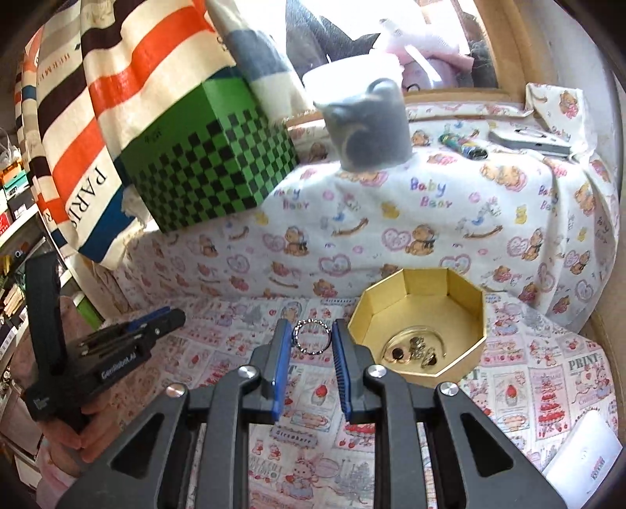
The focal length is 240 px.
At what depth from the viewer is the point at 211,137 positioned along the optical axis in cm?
17.7

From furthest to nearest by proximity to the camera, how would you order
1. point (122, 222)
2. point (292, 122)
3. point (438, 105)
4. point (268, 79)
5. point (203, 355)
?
point (122, 222)
point (292, 122)
point (203, 355)
point (438, 105)
point (268, 79)

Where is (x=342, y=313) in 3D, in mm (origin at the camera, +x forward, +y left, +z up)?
(270, -36, -56)

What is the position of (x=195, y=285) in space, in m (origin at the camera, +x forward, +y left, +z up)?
(0.378, 0.200, -0.036)

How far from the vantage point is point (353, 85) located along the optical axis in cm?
15.4

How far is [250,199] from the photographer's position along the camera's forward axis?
215 millimetres

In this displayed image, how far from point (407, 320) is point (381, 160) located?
159 millimetres

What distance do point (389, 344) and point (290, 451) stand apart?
0.134 meters

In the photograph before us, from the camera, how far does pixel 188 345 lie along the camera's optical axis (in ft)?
0.955

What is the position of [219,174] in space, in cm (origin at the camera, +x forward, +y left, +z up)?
(20.2, 8.6, 8.4)

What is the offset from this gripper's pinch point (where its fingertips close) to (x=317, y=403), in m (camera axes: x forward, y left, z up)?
(0.059, -0.004, -0.087)

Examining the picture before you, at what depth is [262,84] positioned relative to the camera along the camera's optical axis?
0.187 m

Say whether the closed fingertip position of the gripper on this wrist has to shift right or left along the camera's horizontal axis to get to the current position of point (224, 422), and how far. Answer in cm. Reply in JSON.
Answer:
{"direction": "left", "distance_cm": 2.4}

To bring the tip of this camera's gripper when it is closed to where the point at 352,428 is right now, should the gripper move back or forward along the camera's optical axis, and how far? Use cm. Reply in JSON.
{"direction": "forward", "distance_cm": 3.1}

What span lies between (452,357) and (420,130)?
0.249m

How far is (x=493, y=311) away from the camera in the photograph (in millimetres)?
198

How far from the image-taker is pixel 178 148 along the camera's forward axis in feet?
0.626

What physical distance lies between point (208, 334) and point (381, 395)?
0.959ft

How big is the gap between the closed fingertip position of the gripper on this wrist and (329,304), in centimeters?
15.7

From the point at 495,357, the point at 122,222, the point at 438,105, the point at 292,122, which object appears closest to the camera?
the point at 495,357

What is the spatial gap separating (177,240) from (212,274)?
0.075 metres

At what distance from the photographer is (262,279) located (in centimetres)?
32.0

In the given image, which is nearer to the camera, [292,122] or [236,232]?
[236,232]

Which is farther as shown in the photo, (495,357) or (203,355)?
(203,355)

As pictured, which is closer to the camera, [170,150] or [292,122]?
[170,150]

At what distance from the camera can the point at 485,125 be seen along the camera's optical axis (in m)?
0.195

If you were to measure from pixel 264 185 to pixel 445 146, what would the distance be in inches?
7.86
